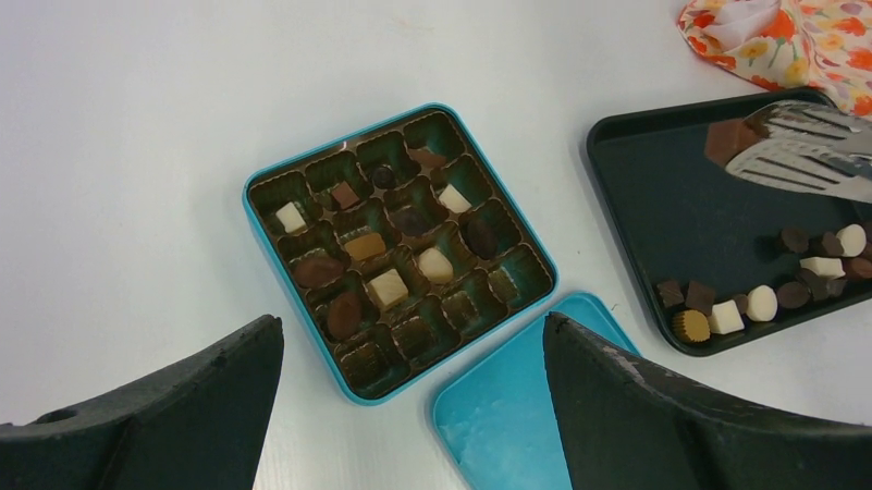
1. In a sideways sweep starting at the far left edge of the camera view, does the gripper line up with the dark chocolate at pixel (700, 294) before or after its current spot?
Options: before | after
after
2. If the dark chocolate at pixel (700, 294) were pushed a little toward the left edge of the frame, would it get farther from the centre?
Options: no | yes
no
